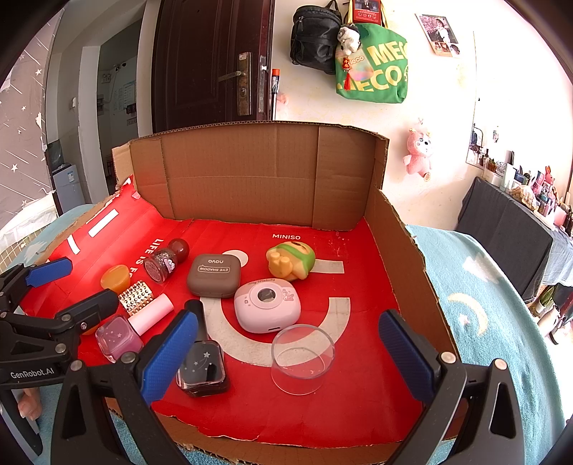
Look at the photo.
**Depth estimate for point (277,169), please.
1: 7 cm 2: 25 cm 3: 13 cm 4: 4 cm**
2

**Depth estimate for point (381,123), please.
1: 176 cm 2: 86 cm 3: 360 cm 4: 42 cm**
2

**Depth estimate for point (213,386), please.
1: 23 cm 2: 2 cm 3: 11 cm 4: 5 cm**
3

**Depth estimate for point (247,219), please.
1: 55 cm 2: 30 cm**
2

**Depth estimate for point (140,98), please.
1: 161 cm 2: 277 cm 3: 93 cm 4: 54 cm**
3

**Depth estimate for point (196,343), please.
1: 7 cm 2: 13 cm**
2

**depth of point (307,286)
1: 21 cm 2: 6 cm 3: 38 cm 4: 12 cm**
1

